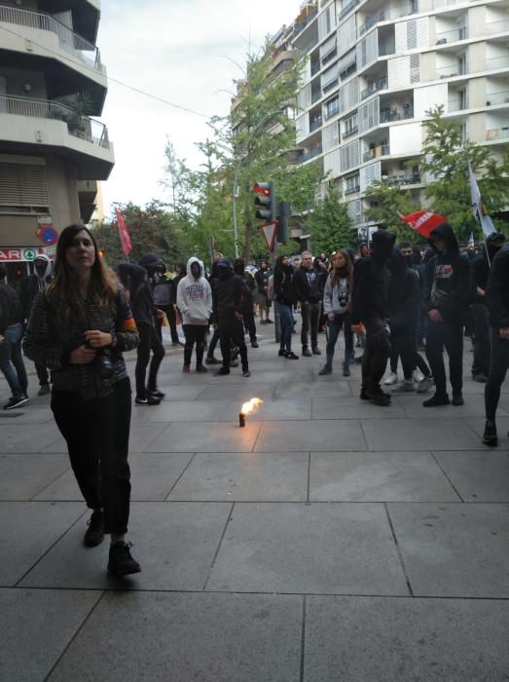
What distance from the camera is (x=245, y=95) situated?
93.4ft

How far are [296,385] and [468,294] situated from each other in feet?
9.08

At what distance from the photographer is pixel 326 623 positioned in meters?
2.39

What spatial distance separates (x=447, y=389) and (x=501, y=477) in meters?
2.95

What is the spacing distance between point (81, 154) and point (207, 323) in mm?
17005

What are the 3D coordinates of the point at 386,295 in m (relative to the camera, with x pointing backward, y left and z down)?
(-6.51, -1.58, -0.54)

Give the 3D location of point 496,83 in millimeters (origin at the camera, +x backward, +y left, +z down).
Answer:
(-38750, -17161, -18229)

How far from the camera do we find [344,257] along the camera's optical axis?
771 cm

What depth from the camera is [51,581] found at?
286cm

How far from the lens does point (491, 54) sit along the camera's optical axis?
3844 cm

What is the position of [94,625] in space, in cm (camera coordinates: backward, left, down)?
(-246, 72, 128)

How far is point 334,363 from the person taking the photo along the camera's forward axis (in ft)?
30.2

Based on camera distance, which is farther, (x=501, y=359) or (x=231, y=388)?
(x=231, y=388)

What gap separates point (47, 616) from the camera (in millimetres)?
2543

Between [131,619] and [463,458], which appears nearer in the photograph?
[131,619]

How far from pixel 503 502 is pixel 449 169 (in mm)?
25886

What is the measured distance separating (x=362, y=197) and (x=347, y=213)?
3753mm

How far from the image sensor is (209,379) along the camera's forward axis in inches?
332

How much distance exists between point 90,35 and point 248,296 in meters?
23.9

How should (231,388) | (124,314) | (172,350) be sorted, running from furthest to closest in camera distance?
(172,350), (231,388), (124,314)

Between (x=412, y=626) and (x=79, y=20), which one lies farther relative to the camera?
(x=79, y=20)

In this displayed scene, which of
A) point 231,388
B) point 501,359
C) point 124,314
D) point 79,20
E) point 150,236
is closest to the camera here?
point 124,314

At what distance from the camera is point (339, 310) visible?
8.03 m
